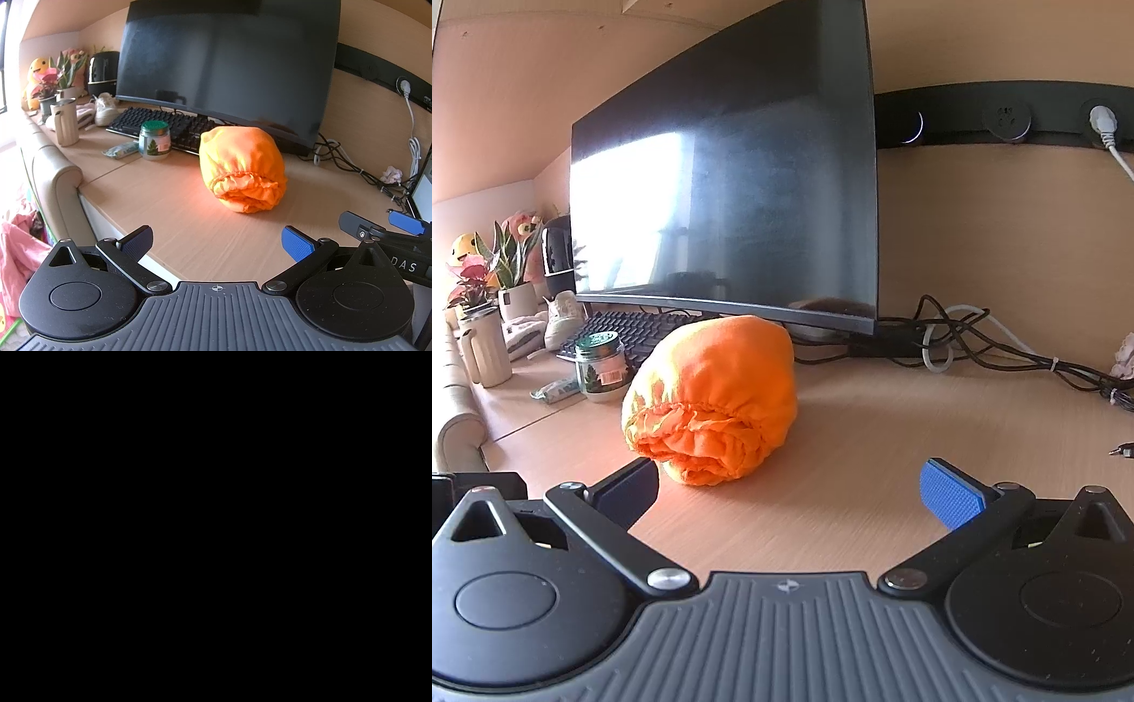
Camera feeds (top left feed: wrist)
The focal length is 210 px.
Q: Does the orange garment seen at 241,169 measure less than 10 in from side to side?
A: yes
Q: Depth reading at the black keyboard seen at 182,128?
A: about 21.8 in
